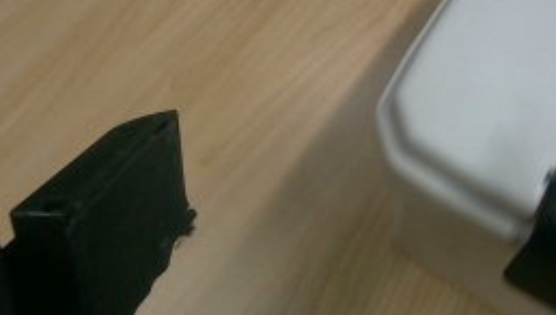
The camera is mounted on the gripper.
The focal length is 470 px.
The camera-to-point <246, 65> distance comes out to 33.4 cm.
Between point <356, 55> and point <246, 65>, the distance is 7.8 cm.
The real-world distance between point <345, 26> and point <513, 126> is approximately 22.4 cm.
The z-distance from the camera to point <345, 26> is 33.4 cm.
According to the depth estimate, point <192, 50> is 34.7 cm from the camera.
